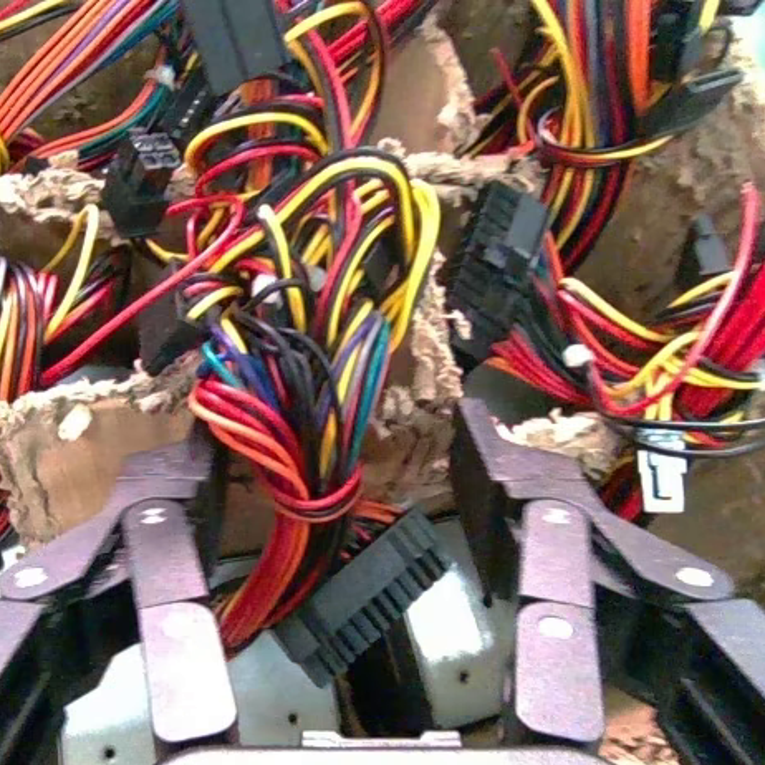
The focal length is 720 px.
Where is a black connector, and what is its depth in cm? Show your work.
Position in the image: (338, 621)
Edge pixels: (295, 661), (435, 534)
Apparent size = sqrt((435 - 295)^2 + (661 - 534)^2) = 189 px
Real size: about 4.7 cm
Depth = focal length * real size / apparent size = 720 * 4.7 / 189 = 17.9 cm
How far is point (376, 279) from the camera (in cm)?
15.3
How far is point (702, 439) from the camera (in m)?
0.167
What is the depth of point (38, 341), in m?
0.162
